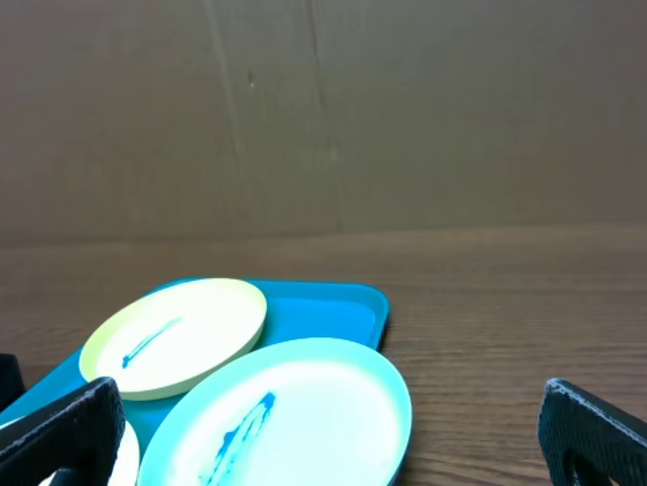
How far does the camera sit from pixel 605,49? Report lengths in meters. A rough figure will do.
0.47 m.
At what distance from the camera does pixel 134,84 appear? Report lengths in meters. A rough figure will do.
0.65 m.
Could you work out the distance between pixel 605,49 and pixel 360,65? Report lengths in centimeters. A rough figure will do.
28 cm.
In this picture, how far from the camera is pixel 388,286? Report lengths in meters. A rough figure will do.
0.49 m.
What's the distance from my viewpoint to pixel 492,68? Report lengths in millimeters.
510 mm.
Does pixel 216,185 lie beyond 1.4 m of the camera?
No.
